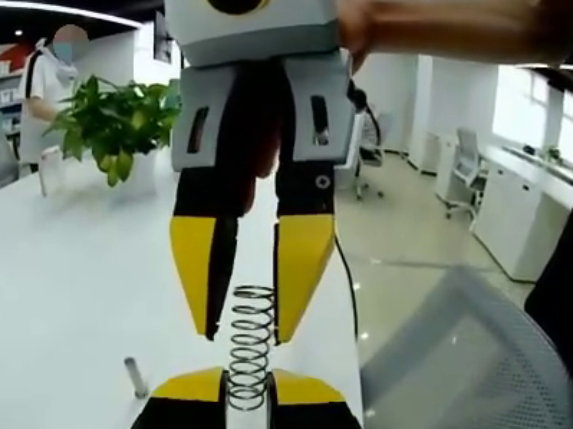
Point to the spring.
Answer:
(250, 353)

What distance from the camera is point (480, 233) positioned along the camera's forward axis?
2383mm

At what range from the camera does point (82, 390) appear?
0.753ft

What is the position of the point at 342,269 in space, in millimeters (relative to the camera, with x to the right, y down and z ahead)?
(97, 92, 510)

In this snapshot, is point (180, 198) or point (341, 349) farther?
point (341, 349)

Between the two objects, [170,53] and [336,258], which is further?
[170,53]

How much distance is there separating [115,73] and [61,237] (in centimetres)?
597.6

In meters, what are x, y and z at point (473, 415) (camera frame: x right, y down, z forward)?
(0.180, 0.178, 0.195)

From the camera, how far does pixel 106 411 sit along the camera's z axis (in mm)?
217

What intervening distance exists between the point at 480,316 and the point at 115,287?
47.2cm

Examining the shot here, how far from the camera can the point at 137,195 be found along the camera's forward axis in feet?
2.403

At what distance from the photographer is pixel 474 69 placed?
375.3 cm

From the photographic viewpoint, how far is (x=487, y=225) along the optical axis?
2277 millimetres

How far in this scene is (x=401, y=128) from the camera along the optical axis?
505.9 centimetres

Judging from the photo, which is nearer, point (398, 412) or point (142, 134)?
point (398, 412)

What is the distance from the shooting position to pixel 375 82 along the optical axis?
188.89 inches

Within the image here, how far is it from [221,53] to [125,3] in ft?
20.080

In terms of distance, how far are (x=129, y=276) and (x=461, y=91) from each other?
16.506ft
